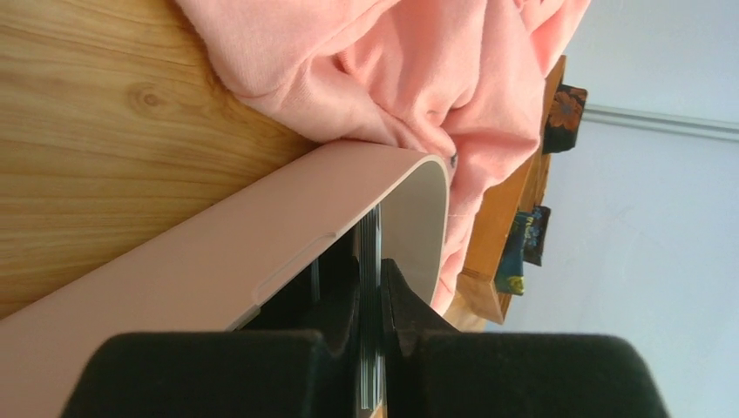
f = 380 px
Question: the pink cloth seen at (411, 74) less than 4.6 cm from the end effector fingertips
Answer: no

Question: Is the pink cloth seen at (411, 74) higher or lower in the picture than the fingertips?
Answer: higher

